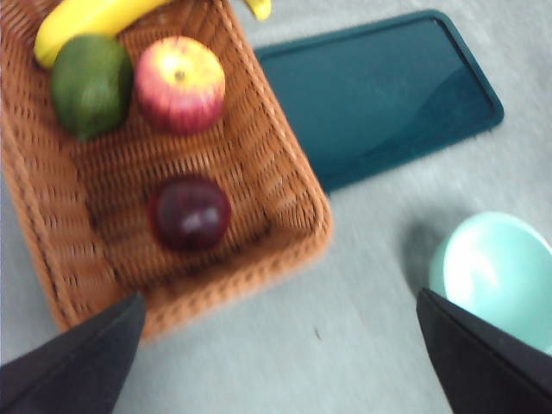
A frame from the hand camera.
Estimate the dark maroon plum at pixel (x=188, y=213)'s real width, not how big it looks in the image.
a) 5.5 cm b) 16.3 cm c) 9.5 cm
a
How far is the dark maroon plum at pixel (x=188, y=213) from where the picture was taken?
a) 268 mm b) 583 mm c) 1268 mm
a
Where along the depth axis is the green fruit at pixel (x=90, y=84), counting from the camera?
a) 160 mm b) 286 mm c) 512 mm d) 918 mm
b
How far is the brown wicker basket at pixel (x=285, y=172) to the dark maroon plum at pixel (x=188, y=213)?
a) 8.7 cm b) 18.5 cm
a
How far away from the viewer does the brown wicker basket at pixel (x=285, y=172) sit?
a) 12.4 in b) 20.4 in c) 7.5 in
a
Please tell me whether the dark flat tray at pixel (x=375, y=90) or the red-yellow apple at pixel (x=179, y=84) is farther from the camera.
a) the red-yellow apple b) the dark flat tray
b
